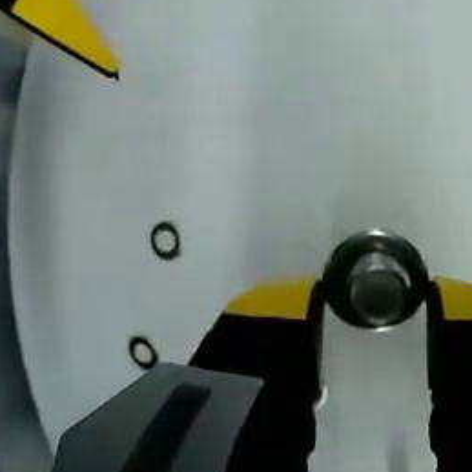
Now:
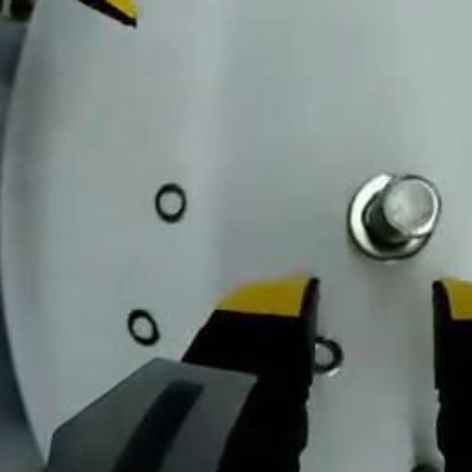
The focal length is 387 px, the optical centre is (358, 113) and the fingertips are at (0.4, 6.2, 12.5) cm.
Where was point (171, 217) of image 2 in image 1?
[167, 254]
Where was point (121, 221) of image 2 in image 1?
[120, 254]
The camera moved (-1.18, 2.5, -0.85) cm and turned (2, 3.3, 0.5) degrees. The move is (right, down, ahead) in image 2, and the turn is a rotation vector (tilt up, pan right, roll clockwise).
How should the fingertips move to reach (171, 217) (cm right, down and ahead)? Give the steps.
Match in image 1: (167, 254)
Lens distortion: too large to triangulate
Estimated depth: about 16.4 cm
Right of the camera: about -8.9 cm
Down from the camera: about 5.0 cm
From the fingertips = (right, down, depth) - fingertips = (-8.9, 5.0, 16.4) - (0.4, 6.2, 12.5) = (-9.3, -1.2, 3.9) cm
Would closing now pinch that exact spot? no
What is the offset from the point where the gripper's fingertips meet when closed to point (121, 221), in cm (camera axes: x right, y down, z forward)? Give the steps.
Match in image 1: (120, 254)
Lens distortion: too large to triangulate
Estimated depth: about 16.2 cm
Right of the camera: about -11.9 cm
Down from the camera: about 5.4 cm
From the fingertips = (right, down, depth) - fingertips = (-11.9, 5.4, 16.2) - (0.4, 6.2, 12.5) = (-12.3, -0.8, 3.7) cm
Would closing now pinch that exact spot? no
